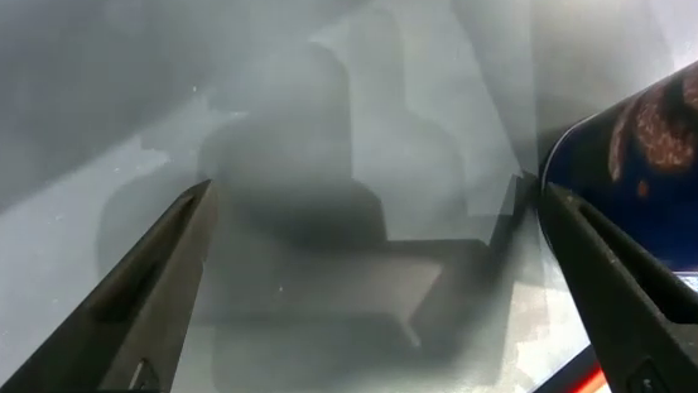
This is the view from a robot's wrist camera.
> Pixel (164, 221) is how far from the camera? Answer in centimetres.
10.6 cm.
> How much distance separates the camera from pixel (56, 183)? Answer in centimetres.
13.6 cm.
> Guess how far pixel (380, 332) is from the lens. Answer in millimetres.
132 mm.
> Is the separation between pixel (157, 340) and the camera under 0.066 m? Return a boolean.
False
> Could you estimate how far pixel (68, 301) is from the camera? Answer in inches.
5.1 in.
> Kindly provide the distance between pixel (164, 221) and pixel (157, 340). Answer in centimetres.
3.2 cm.
